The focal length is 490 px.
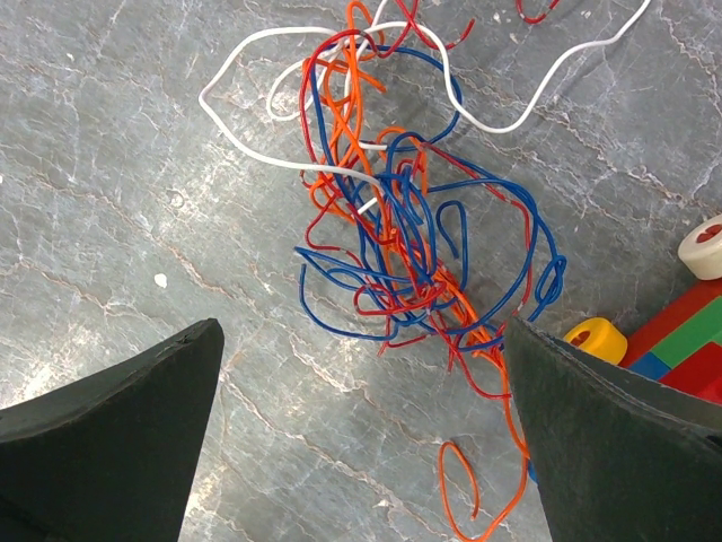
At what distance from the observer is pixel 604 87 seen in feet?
0.64

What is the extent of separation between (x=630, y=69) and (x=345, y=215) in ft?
0.43

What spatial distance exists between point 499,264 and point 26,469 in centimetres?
18.6

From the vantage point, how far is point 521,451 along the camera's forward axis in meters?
0.23

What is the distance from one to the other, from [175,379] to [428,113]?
0.15 meters

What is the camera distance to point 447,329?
0.701 feet

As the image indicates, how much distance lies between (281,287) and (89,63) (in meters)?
0.14

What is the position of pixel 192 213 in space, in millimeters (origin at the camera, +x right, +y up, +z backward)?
(-81, 27, -234)

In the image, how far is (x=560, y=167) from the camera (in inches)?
8.04

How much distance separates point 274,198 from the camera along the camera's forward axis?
0.23m

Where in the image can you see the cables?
(397, 226)

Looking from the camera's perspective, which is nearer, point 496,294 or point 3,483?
point 3,483

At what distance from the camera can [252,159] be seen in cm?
22.5

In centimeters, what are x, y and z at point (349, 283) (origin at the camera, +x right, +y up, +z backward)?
(-0.5, -0.6, -22.8)

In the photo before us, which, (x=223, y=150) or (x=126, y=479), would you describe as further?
(x=223, y=150)

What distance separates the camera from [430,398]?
232mm

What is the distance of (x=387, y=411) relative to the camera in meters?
0.24
